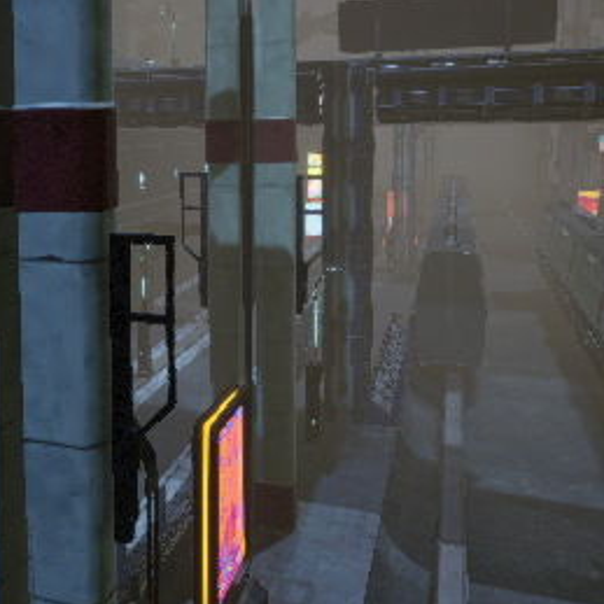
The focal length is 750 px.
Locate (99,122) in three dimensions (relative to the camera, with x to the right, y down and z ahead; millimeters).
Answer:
(-2118, -1873, 7355)

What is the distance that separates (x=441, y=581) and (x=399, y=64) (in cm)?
1564

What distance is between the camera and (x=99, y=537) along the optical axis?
8.42 m

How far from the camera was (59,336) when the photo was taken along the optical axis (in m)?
7.80

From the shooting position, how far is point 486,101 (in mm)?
23526

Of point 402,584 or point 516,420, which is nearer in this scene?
point 402,584

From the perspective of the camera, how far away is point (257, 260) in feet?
60.4

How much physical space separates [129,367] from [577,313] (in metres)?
32.6

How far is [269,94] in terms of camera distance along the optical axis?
57.2ft

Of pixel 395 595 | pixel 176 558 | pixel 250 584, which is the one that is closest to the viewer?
pixel 250 584

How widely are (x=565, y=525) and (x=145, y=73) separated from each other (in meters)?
19.4

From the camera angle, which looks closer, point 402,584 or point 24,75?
point 24,75

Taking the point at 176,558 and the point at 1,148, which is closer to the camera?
the point at 1,148

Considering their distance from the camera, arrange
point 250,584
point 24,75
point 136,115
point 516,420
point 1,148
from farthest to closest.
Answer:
1. point 516,420
2. point 136,115
3. point 250,584
4. point 1,148
5. point 24,75

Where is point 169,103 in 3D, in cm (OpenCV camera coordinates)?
(-475, -708, 2542)

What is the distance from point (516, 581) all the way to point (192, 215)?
1301 inches

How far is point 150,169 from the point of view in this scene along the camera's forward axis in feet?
137

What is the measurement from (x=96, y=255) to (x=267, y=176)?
10607 millimetres

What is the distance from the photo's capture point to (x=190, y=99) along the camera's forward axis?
2525 cm

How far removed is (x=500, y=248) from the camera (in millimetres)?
72288

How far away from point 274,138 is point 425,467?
43.4 feet

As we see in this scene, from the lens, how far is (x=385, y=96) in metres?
24.1

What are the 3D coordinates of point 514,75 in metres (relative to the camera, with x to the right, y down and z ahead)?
(6.17, -6.92, 23.16)
